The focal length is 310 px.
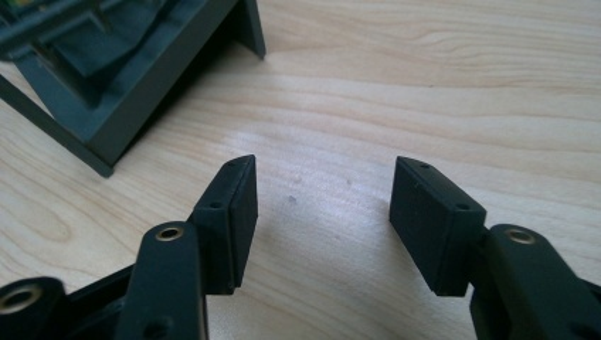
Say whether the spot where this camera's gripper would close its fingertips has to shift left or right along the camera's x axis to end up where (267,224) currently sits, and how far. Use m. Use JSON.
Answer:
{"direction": "left", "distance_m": 0.021}

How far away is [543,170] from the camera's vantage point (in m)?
0.116

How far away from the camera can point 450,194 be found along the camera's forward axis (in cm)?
7.2

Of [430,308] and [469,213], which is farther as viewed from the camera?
[430,308]

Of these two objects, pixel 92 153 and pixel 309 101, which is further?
pixel 309 101

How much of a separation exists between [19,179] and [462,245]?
0.174 m

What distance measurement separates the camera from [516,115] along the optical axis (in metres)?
0.128

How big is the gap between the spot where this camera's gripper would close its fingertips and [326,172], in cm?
1.2

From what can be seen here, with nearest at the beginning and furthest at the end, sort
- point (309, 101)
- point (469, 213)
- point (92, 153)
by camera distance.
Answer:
point (469, 213) < point (92, 153) < point (309, 101)

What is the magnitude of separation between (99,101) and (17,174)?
0.056 m

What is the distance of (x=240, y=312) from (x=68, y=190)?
9.2 cm

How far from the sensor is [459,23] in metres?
0.159

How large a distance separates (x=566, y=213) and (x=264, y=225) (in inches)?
4.23

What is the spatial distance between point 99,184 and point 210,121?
0.175 feet

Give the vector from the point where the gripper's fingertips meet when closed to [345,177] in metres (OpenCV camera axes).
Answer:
(0.009, -0.003, 0.009)

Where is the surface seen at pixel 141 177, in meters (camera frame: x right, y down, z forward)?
(-0.067, 0.003, 0.129)

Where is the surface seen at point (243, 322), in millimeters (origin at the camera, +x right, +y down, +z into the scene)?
(-18, 50, 100)

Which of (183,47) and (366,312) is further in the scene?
(183,47)

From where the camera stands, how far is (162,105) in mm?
148

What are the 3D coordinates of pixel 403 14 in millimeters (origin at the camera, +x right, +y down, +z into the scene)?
(56, -84, 165)

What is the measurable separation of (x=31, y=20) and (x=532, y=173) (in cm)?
16.8

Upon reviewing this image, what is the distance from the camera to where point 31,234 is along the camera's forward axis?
121 mm

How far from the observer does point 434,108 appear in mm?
134

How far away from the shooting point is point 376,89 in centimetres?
14.1

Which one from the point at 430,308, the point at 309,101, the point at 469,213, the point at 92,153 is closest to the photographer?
the point at 469,213

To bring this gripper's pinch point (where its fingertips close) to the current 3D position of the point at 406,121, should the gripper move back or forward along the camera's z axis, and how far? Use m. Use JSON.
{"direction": "forward", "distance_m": 0.019}

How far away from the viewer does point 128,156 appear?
135mm
